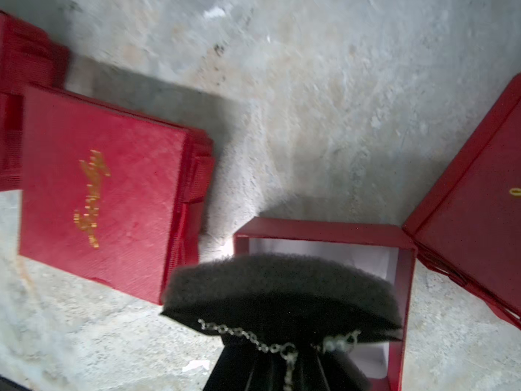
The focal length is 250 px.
the red jewelry box located at column 118, row 169 broader than 20 cm
Answer yes or no.
=> No
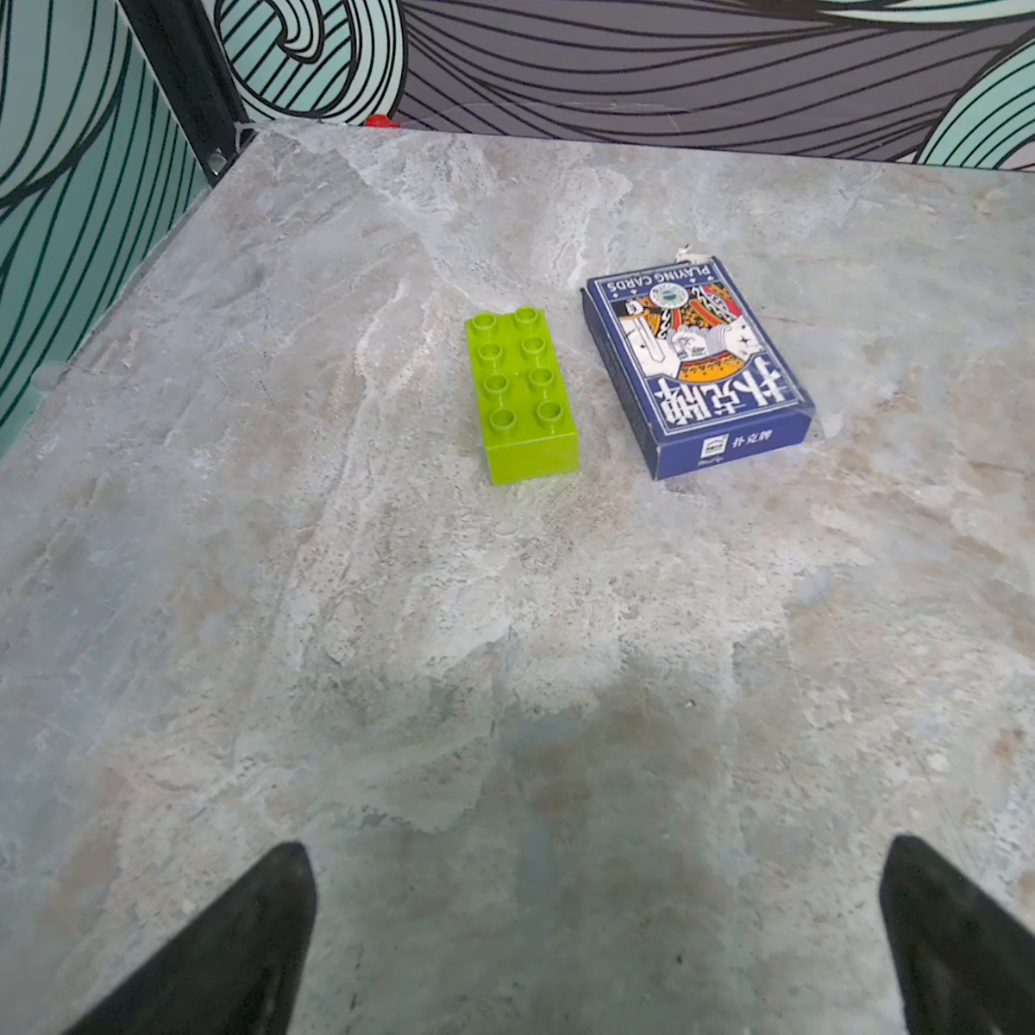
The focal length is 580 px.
the box located at column 712, row 397 broader than 4.3 cm
Answer yes or no.
=> Yes
